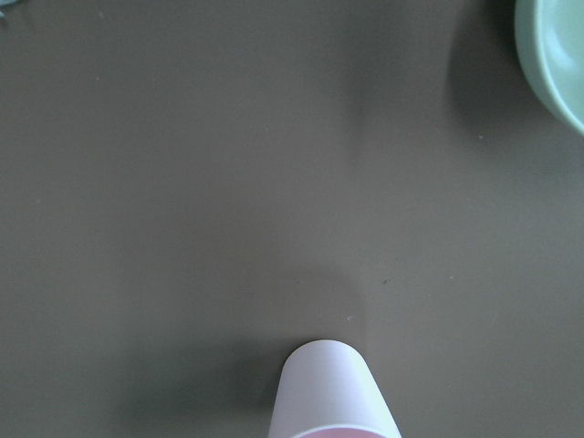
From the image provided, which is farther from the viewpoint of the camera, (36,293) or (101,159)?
(36,293)

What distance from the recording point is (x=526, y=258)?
0.263 m

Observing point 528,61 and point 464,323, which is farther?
point 464,323

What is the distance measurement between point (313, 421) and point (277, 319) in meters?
0.080

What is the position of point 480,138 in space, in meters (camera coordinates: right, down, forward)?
(0.106, -0.045, 0.238)

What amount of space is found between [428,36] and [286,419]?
8.34 inches

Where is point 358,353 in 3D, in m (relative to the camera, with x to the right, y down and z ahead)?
(0.043, 0.090, 0.279)

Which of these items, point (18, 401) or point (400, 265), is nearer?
point (400, 265)

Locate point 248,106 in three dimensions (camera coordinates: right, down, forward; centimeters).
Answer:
(-2.4, -6.1, 23.1)

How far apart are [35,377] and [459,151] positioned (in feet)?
1.020

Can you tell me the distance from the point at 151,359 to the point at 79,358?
1.89 inches

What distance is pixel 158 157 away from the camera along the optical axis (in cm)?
23.9

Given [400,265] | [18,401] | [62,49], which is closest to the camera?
[62,49]

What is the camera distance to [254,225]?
25.3 cm

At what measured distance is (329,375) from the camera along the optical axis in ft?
0.774

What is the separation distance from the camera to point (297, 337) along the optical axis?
10.98 inches

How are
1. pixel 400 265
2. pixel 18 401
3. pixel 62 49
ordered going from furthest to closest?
pixel 18 401 > pixel 400 265 > pixel 62 49

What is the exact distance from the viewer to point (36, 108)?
230mm

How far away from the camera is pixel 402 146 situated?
240 mm

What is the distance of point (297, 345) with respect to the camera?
0.281 m

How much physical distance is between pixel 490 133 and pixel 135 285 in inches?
9.06

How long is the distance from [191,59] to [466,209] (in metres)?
0.178

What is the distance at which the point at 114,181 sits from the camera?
9.59 inches
